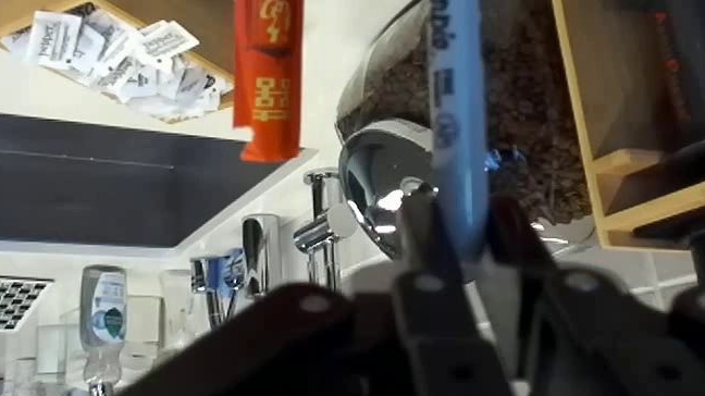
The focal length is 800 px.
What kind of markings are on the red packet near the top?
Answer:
It has gold, character-like symbols printed on it.
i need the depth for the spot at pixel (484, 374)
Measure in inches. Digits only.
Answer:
3.9
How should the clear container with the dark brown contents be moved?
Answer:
Keep it upright and steady.
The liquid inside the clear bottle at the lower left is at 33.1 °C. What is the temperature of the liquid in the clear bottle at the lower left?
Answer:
The liquid in that bottle is at 33.1 °C.
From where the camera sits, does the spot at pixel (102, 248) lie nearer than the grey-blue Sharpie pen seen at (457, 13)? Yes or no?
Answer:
No
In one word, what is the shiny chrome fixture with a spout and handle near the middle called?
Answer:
Faucet
